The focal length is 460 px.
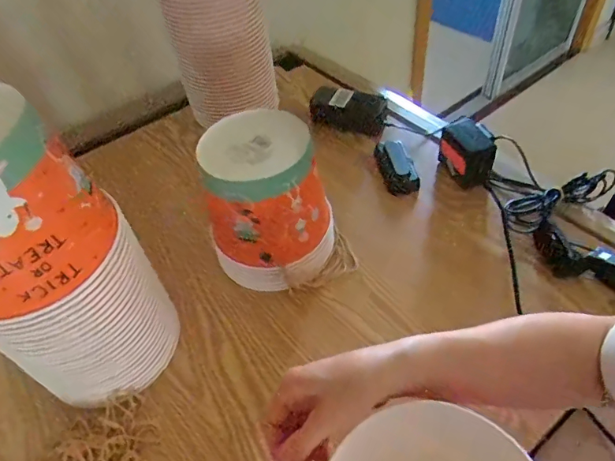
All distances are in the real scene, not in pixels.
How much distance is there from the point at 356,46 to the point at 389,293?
3.116 feet

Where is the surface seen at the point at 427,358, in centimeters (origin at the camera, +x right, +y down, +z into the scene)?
(9.7, 10.4, 36.9)

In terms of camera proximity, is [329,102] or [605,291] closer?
[605,291]

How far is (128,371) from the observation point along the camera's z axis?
0.50m

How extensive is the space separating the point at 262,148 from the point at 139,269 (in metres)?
0.19

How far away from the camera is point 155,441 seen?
488 mm

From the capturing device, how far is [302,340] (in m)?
0.56

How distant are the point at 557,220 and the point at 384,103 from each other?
1.091 ft

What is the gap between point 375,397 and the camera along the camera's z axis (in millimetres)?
357

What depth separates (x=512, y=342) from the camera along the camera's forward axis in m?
0.39

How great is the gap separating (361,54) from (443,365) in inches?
48.89

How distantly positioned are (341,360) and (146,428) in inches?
10.43

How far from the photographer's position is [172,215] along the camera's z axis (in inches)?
35.80

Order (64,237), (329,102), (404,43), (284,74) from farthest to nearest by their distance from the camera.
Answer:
(404,43), (284,74), (329,102), (64,237)

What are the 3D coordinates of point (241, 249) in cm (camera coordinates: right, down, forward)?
(-8.1, 2.4, 56.2)

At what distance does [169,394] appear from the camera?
0.52 meters

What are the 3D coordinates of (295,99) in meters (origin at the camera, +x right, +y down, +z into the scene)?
(-0.026, -0.281, 0.982)

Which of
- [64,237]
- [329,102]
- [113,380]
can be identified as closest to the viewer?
[64,237]

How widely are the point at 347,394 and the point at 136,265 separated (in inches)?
10.28

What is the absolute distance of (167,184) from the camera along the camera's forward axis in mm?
891

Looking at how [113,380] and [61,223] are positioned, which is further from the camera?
[113,380]

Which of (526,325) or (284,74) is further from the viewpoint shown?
(284,74)

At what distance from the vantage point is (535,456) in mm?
460
